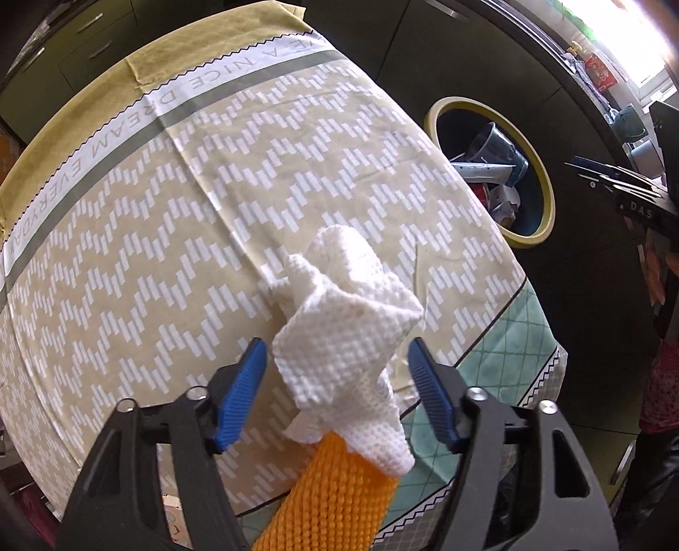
Can you see the crumpled paper towel? Yes
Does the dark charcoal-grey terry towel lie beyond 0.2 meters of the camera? I can't see the dark charcoal-grey terry towel here.
